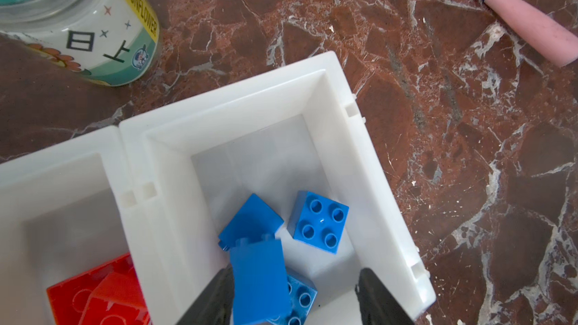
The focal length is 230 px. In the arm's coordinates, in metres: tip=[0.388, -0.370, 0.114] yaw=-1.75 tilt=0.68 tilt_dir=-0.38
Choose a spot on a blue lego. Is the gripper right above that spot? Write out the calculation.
Blue lego: pixel (261, 302)
Spot straight below the gripper: (284, 254)
Gap right in the image ≈ -0.013 m
Gap up in the image ≈ -0.023 m
Image right, in the arm's axes = (cos(yaw), sin(yaw)) = (cos(-1.75), sin(-1.75)) = (-0.178, -0.984)
Image up, in the arm's axes = (-sin(yaw), cos(yaw)) = (0.984, -0.178)
Move = gap right × image right + gap up × image up = -0.013 × (-0.178, -0.984) + (-0.023) × (0.984, -0.178) = (-0.020, 0.017) m
Goal = tip + move = (0.388, -0.370) + (-0.020, 0.017) = (0.368, -0.353) m
Distance to move = √((-0.020)² + 0.017²) = 0.026 m
Lined up (within 0.02 m)? 0.026 ≥ 0.02, so no
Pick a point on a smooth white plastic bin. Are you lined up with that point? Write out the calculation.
Smooth white plastic bin: pixel (270, 136)
Spot straight below the gripper: (284, 254)
Gap right in the image ≈ -0.006 m
Gap up in the image ≈ 0.079 m
Image right, in the arm's axes = (cos(yaw), sin(yaw)) = (cos(-1.75), sin(-1.75)) = (-0.178, -0.984)
Image up, in the arm's axes = (-sin(yaw), cos(yaw)) = (0.984, -0.178)
Move = gap right × image right + gap up × image up = -0.006 × (-0.178, -0.984) + 0.079 × (0.984, -0.178) = (0.079, -0.008) m
Goal = tip + move = (0.388, -0.370) + (0.079, -0.008) = (0.467, -0.378) m
Distance to move = √(0.079² + (-0.008)²) = 0.079 m
Lined up (within 0.02 m)? 0.079 ≥ 0.02, so no
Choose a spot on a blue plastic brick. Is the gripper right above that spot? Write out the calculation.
Blue plastic brick: pixel (319, 215)
Spot straight below the gripper: (284, 254)
Gap right in the image ≈ 0.025 m
Gap up in the image ≈ 0.020 m
Image right, in the arm's axes = (cos(yaw), sin(yaw)) = (cos(-1.75), sin(-1.75)) = (-0.178, -0.984)
Image up, in the arm's axes = (-sin(yaw), cos(yaw)) = (0.984, -0.178)
Move = gap right × image right + gap up × image up = 0.025 × (-0.178, -0.984) + 0.020 × (0.984, -0.178) = (0.015, -0.028) m
Goal = tip + move = (0.388, -0.370) + (0.015, -0.028) = (0.403, -0.398) m
Distance to move = √(0.015² + (-0.028)²) = 0.032 m
Lined up (within 0.02 m)? 0.032 ≥ 0.02, so no
